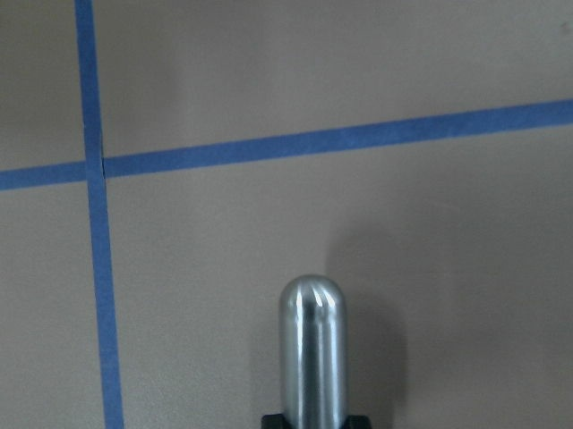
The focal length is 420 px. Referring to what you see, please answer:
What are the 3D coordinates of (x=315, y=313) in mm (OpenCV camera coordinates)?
(10, 34, 146)

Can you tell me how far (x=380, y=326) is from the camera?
0.170m

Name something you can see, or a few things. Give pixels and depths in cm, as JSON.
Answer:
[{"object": "steel rod", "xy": [313, 349], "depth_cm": 14.5}]

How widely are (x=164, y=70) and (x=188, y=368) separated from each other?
137 millimetres

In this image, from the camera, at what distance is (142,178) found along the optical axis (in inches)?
7.60

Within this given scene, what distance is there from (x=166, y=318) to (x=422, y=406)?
115 mm

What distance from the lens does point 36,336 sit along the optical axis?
0.672ft

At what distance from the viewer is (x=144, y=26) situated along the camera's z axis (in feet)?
0.634

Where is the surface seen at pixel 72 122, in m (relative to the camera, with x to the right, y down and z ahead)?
(-0.104, -0.046, 0.201)

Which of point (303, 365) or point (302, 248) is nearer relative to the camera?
point (303, 365)

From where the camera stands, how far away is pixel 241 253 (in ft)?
0.600

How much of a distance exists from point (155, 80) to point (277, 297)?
114mm

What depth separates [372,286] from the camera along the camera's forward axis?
171 mm

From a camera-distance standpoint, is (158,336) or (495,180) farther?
(158,336)

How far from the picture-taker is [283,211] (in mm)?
179

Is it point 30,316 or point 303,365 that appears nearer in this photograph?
point 303,365

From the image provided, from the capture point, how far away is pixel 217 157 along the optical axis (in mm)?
185

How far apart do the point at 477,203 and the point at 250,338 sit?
0.359 ft
